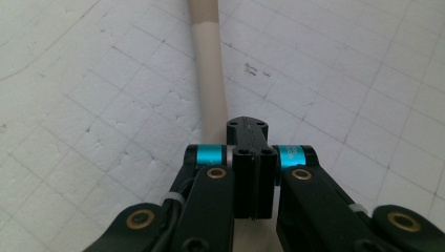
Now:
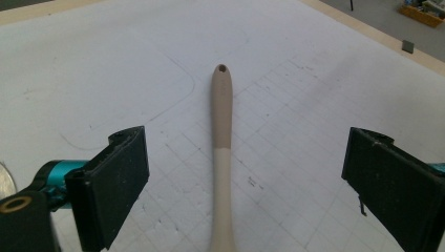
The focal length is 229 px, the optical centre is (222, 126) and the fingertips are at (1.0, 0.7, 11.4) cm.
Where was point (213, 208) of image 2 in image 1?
[200, 117]
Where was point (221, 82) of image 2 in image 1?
out of view
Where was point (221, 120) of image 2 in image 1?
out of view
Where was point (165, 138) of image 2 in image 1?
[109, 37]
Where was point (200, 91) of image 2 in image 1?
out of view
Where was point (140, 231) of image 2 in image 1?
[101, 172]
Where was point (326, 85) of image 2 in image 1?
out of view
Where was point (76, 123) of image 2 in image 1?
out of view
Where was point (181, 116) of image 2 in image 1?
[125, 0]
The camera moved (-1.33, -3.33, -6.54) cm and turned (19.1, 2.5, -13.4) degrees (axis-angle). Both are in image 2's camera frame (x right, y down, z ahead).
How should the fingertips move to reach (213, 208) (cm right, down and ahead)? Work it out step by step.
In image 1: (200, 117)
Lens distortion: small
Corrected for the turn = (200, 117) rotated by (-19.1, -2.5, 13.4) degrees = (182, 188)
Parallax in x = 182 - 213 = -31 px
Pixels from centre = 182 - 222 = -40 px
Depth = (focal length * move right - pixels from centre * move ahead) / parallax = (229 * (-1.33) - (-40) * (-6.54)) / (-31) = (-304.57 - 261.6) / (-31) = -566.17 / (-31) = 18.3 cm
Right of the camera = (x - centre x) * depth / focal length = (213 - 222) * 18.3 / 229 = -0.7 cm
Down from the camera = (y - centre y) * depth / focal length = (208 - 126) * 18.3 / 229 = 6.6 cm
From the fingertips = (right, down, depth) - fingertips = (-0.7, 6.6, 18.3) - (1.0, 0.7, 11.4) = (-1.7, 5.9, 6.9) cm
Between the fingers? no
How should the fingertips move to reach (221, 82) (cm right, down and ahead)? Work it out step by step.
In image 1: out of view, so can't triangulate
Depth: about 24.9 cm
Right of the camera = (x - centre x) * depth / focal length = (221 - 222) * 24.9 / 229 = -0.1 cm
Down from the camera = (y - centre y) * depth / focal length = (82 - 126) * 24.9 / 229 = -4.8 cm
From the fingertips = (right, down, depth) - fingertips = (-0.1, -4.8, 24.9) - (1.0, 0.7, 11.4) = (-1.1, -5.5, 13.5) cm
Between the fingers? no
